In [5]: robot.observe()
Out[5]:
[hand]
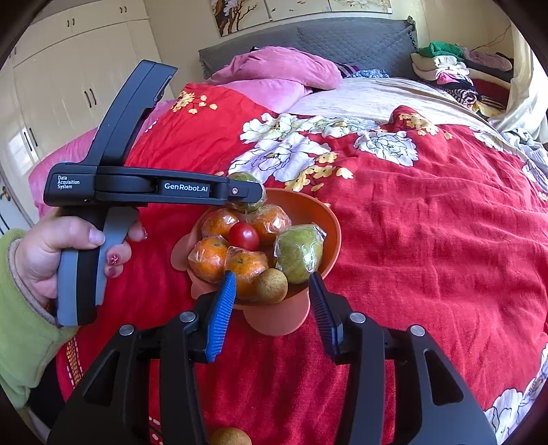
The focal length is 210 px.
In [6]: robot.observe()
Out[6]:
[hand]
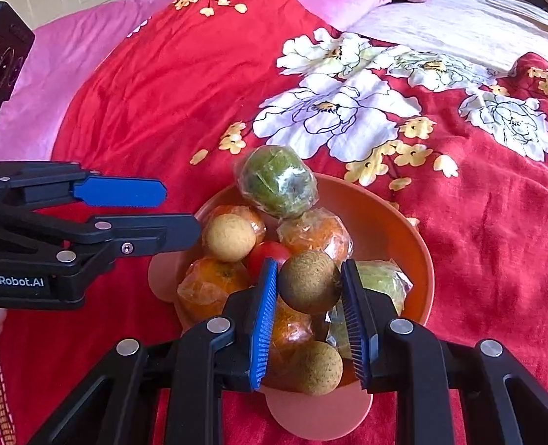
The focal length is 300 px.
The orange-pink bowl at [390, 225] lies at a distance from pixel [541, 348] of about 115 mm.
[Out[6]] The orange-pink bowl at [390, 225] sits 162 mm from the camera.
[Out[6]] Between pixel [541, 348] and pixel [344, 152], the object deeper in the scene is pixel [344, 152].
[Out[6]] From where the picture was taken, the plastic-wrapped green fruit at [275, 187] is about 161 mm away.
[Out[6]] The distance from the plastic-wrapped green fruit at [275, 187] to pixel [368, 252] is 64 mm.
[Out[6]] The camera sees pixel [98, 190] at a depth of 159 mm.
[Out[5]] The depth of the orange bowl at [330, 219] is 177 mm.
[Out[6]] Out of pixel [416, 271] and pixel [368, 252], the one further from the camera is pixel [368, 252].
